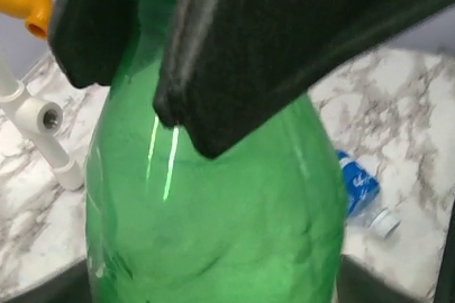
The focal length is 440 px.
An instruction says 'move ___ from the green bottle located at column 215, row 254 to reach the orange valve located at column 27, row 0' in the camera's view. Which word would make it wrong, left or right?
right
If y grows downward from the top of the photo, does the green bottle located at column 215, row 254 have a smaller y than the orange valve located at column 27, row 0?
no
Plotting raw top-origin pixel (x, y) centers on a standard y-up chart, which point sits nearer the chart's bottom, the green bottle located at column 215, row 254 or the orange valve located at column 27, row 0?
the orange valve
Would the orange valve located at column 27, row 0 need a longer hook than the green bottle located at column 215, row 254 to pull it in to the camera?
yes
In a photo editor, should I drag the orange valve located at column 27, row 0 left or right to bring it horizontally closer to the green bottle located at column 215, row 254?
right
